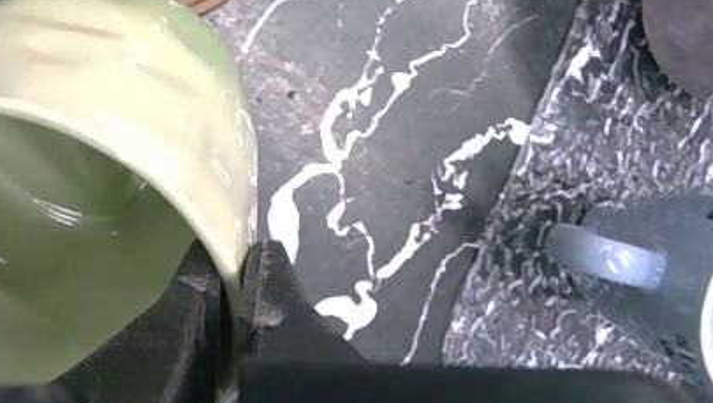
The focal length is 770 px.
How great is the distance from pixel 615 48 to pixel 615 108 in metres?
0.025

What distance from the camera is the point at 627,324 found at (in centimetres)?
28.7

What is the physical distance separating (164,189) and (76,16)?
0.039 meters

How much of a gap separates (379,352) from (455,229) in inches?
2.29

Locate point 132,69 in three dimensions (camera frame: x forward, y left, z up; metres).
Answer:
(0.122, 0.037, 0.022)

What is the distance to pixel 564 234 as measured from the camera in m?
0.264

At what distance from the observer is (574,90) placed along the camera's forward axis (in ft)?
1.054

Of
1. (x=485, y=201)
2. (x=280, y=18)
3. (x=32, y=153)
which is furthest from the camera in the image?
(x=485, y=201)

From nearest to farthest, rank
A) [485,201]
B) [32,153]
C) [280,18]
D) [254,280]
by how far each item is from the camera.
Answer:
[254,280] → [32,153] → [280,18] → [485,201]

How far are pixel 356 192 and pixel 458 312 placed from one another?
68 mm

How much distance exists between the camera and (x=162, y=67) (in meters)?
0.128

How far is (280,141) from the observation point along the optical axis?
285 millimetres

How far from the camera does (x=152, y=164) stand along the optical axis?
0.361 ft

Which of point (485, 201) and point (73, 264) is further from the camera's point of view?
point (485, 201)

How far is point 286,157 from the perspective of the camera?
0.286 metres

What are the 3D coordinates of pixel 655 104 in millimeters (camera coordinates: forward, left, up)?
(335, -125, 41)

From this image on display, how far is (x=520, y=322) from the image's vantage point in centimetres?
33.0

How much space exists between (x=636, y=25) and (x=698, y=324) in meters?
0.137

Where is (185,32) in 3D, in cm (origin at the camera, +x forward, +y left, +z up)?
(14.2, 3.3, 3.2)

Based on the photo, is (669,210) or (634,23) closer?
(669,210)

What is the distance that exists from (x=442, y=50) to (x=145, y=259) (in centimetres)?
16.5

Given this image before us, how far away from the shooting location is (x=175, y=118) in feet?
0.398

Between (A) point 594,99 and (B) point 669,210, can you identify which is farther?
(A) point 594,99
